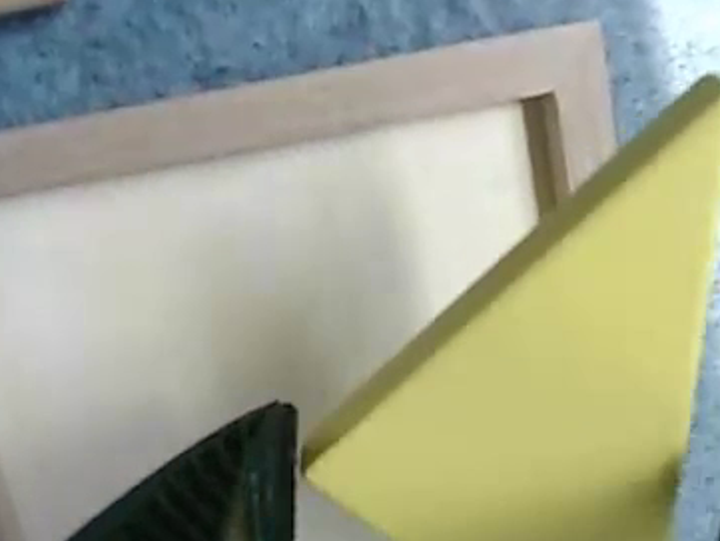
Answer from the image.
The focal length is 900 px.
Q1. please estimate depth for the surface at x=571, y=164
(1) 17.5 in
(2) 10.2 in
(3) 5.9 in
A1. 3

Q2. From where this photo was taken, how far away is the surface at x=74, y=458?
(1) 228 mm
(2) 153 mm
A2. 2

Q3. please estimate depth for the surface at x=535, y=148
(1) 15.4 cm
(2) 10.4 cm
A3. 1

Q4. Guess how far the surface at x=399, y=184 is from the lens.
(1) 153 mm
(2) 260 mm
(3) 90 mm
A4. 1

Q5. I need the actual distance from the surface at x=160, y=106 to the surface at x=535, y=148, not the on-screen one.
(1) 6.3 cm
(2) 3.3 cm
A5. 1

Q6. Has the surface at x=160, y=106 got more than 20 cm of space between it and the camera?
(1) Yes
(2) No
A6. 2

